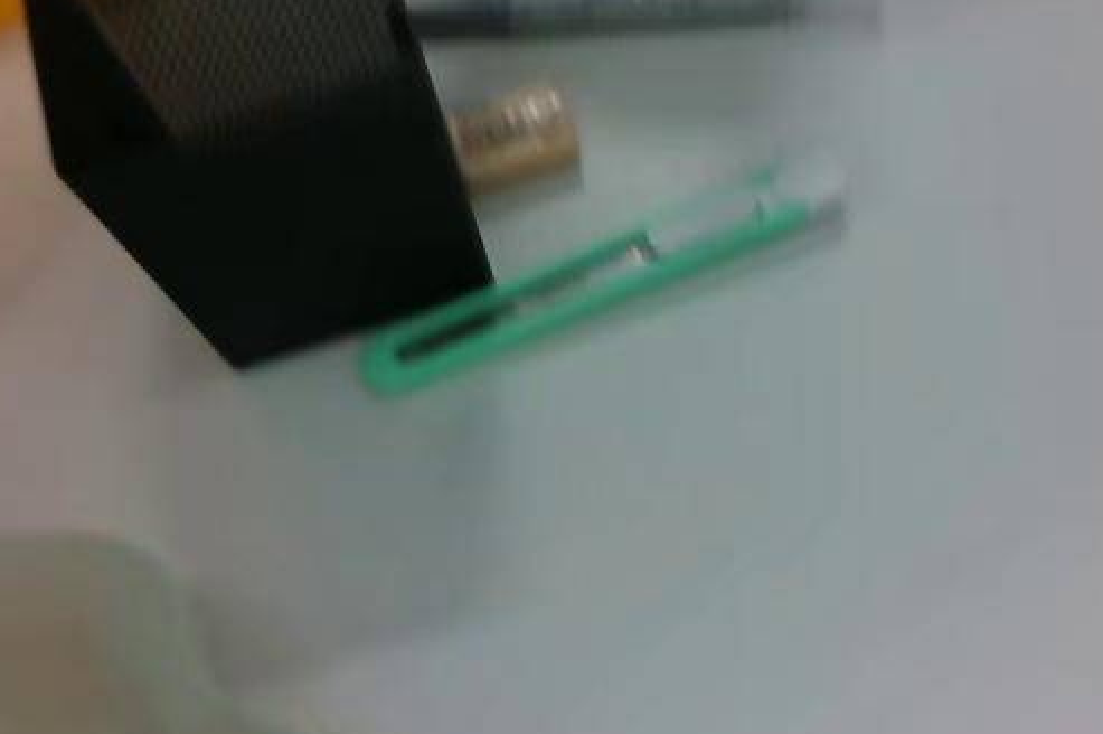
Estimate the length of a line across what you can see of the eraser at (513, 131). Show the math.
Real size ≈ 2.5 cm
Opposite edges: (502, 96), (529, 182)
Apparent size = √((529 − 502)² + (182 − 96)²) = 90 px
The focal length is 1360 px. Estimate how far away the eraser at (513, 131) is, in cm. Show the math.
Depth = focal length × real size ÷ apparent size = 1360 × 2.5 ÷ 90 = 37.8 cm
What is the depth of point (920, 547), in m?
0.315
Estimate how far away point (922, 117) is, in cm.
35.7
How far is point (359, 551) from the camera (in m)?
0.336
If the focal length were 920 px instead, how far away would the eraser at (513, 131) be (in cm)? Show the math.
Depth = focal length × real size ÷ apparent size = 920 × 2.5 ÷ 90 = 25.6 cm
